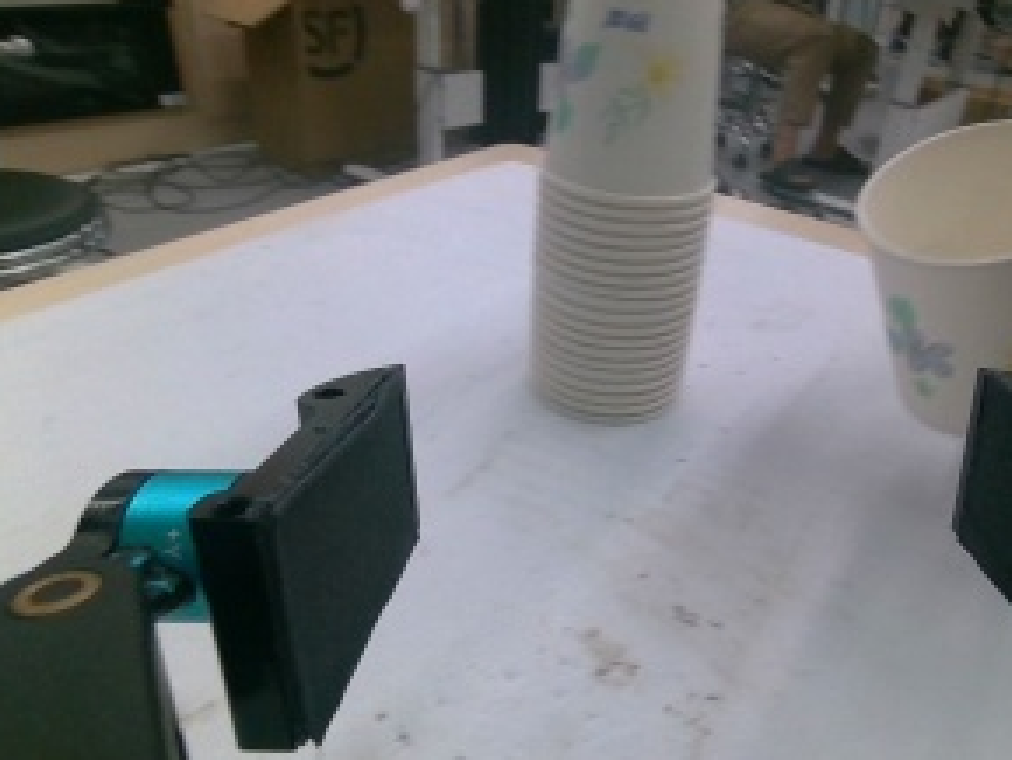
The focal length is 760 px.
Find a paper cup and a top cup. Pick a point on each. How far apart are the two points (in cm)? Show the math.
Paper cup: pixel (989, 204), depth ≈ 24.5 cm
Top cup: pixel (632, 117), depth ≈ 27.0 cm
Offset in the image plane ≈ 12.1 cm
Depth offset = 27.0 - 24.5 = 2.5 cm
Distance = √(offset in the image plane² + depth offset²) = √(12.1² + 2.5²) = 12.4 cm
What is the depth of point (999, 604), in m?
0.265
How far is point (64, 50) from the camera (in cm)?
217.2
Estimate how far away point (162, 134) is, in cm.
243.8
